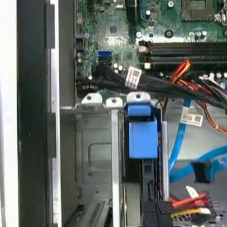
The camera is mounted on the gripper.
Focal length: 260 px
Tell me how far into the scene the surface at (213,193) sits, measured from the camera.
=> around 0.337 m
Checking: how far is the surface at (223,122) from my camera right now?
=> around 0.334 m
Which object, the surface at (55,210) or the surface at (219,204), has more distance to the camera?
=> the surface at (219,204)
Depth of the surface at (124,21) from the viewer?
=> around 0.338 m
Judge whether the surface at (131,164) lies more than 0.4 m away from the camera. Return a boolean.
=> false
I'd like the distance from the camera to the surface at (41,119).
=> around 0.181 m
